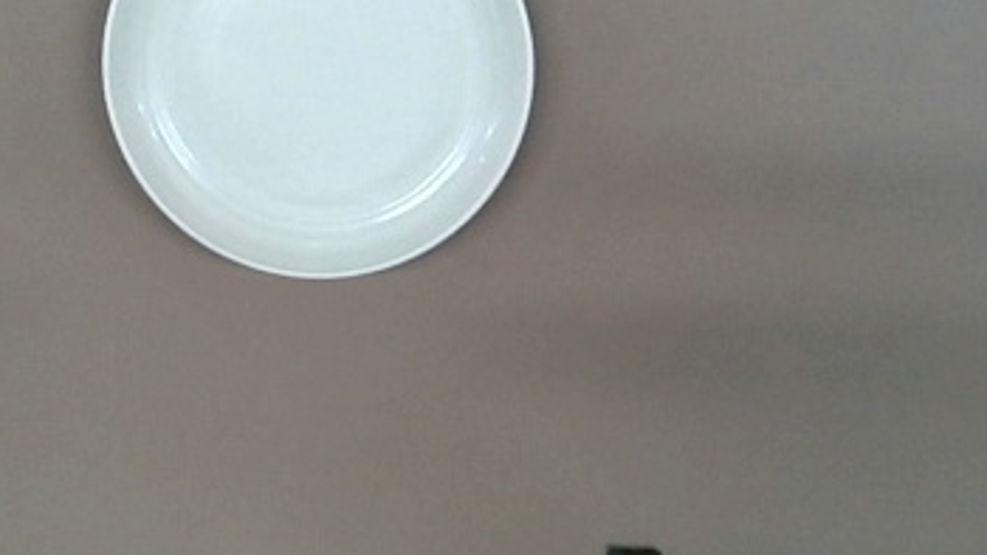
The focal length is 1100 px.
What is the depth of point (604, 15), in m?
0.519
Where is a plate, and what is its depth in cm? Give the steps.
Position in the image: (317, 49)
Edges: (102, 66), (531, 66)
Size in the image = 531 - 102 = 429 px
Real size ≈ 19.8 cm
Depth = focal length × real size / size in the image = 1100 × 19.8 / 429 = 50.8 cm
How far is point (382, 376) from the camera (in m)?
0.565
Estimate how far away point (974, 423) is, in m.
0.567
